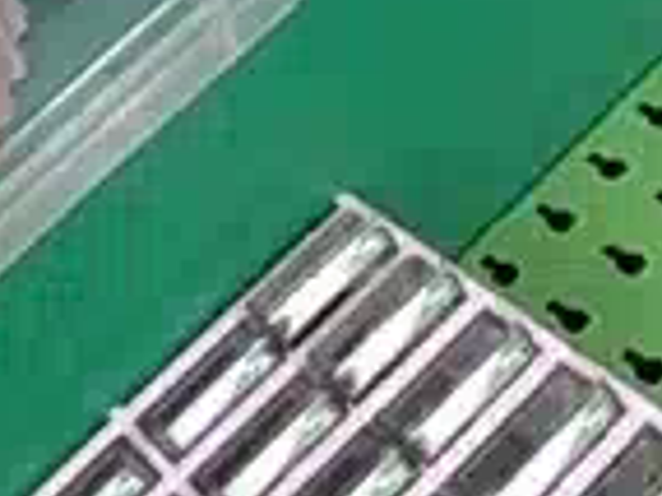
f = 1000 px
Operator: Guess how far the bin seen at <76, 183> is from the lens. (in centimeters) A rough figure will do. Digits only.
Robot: 20
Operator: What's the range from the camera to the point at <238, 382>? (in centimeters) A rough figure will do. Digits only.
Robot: 49
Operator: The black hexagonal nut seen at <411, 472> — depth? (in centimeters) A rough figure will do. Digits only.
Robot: Not in view.
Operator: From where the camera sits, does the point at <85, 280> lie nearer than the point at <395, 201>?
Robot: Yes.
